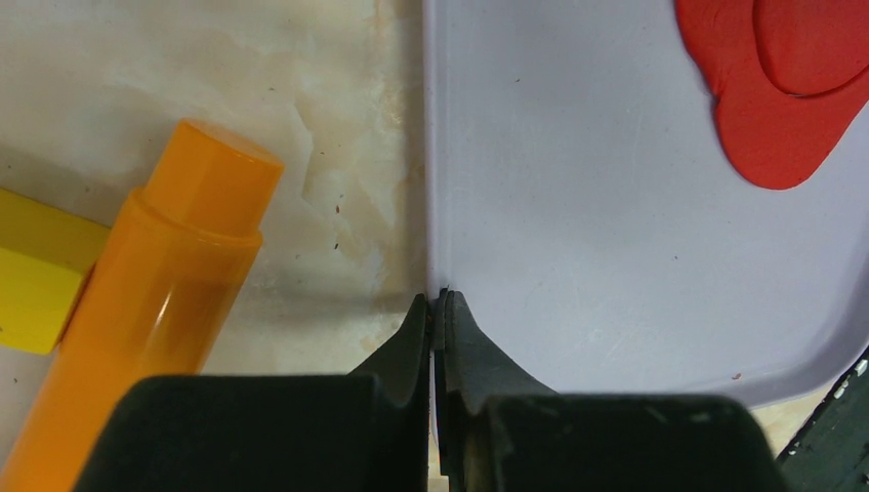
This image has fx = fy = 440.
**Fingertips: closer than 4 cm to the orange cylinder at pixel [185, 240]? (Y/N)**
N

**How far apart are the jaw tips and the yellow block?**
10.4 cm

